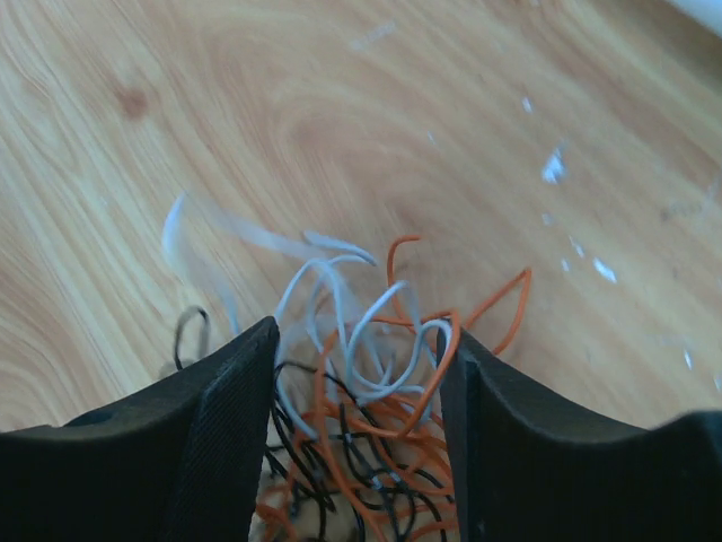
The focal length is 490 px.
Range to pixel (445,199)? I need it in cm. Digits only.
17.9
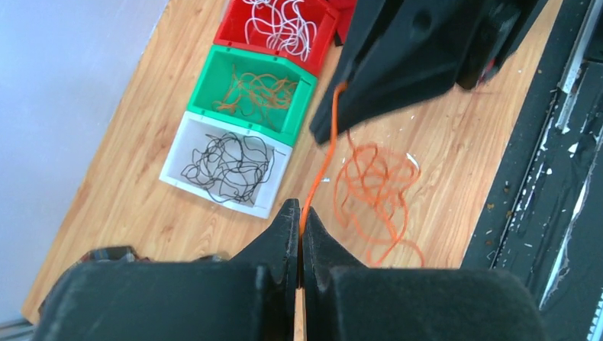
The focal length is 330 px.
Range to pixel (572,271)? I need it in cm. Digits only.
41.4
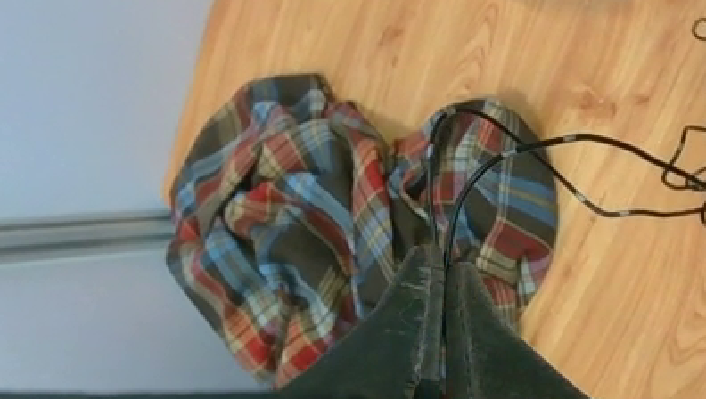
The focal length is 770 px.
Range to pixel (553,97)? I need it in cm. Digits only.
46.1
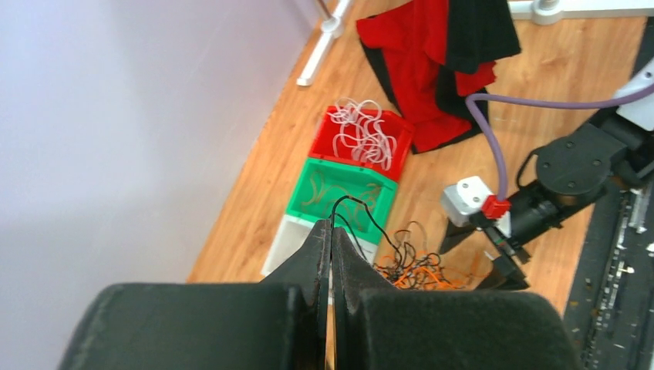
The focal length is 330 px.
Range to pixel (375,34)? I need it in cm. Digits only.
77.8
